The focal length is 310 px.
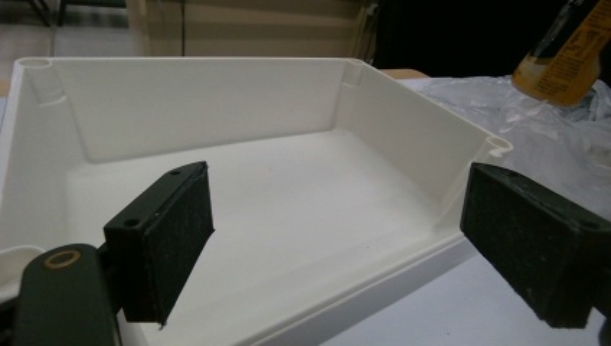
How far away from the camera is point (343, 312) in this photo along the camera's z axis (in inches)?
6.79

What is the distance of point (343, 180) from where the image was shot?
0.965ft

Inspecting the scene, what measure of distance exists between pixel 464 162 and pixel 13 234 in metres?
0.280

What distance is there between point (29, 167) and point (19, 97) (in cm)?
4.5

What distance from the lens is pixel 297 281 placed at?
20.2 centimetres

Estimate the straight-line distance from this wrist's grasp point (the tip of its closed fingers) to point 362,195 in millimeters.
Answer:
173

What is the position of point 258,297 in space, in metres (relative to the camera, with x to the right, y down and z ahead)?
(-0.028, 0.076, 0.190)

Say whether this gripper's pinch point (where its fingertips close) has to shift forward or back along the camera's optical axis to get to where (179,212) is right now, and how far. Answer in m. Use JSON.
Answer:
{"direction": "back", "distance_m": 0.037}

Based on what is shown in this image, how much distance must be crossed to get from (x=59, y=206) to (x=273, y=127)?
0.192m

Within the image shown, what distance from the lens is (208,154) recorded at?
0.293 m

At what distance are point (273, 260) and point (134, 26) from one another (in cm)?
169.0

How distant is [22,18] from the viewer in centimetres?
247.2

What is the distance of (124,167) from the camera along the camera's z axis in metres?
0.257

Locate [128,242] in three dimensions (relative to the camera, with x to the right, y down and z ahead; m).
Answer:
(-0.035, 0.014, 0.062)

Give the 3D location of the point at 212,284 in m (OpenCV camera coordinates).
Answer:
(-0.057, 0.068, 0.191)

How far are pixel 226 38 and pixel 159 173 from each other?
1.431 m

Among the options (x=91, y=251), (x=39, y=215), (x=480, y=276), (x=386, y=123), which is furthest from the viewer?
(x=386, y=123)

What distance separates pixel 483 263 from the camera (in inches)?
9.41

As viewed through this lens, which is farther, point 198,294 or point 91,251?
point 198,294

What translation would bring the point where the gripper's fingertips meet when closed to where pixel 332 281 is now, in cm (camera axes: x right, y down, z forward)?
(0.8, 6.4, 9.2)

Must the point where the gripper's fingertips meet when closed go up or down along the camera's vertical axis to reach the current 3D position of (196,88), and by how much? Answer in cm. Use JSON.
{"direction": "up", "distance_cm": 8.0}

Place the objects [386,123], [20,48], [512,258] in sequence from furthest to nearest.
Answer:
[20,48]
[386,123]
[512,258]

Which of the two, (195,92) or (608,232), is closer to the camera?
(608,232)

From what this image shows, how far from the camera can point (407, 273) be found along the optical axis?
19.1 cm

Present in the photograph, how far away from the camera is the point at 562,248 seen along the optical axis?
6.8 centimetres

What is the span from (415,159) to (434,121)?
0.040 m
